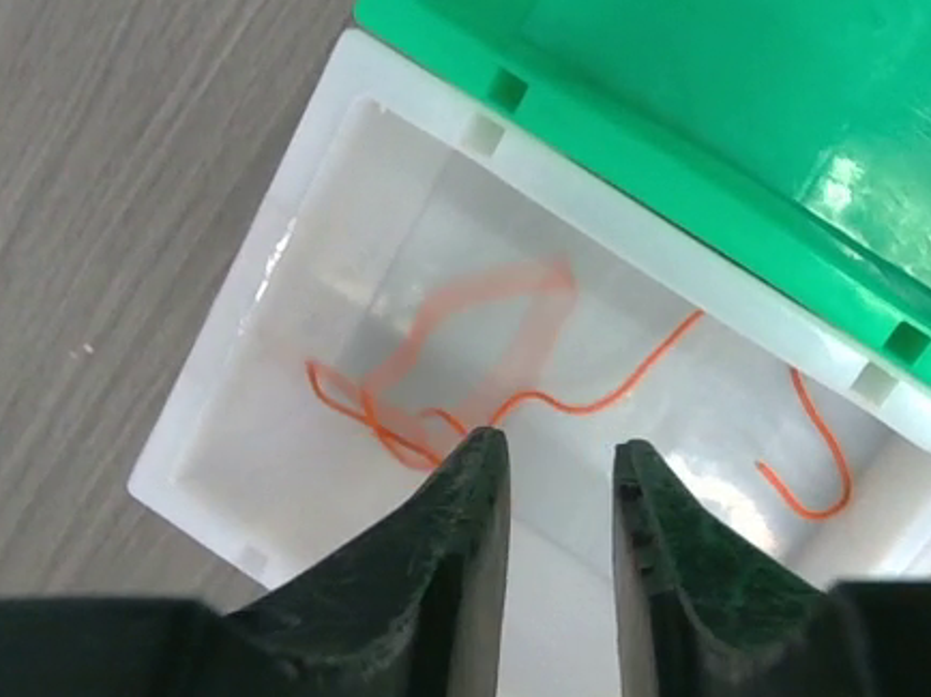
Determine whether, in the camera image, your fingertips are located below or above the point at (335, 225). In the camera image, the fingertips are below the point at (335, 225).
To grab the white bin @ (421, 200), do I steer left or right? Looks like left.
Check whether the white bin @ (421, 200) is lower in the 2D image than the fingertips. No.
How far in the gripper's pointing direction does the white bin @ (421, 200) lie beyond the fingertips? It's 111 millimeters.
